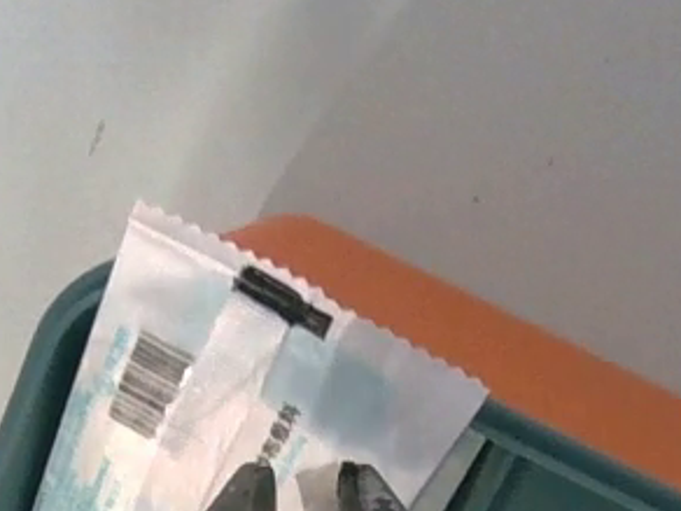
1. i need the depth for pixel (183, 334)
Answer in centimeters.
approximately 15.8 centimeters
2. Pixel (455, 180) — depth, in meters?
approximately 0.281 meters
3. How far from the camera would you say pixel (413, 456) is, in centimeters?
approximately 15.5 centimeters
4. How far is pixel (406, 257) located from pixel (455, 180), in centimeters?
approximately 2.5 centimeters
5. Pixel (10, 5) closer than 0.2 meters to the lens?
no
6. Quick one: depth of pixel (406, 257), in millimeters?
approximately 284 millimeters
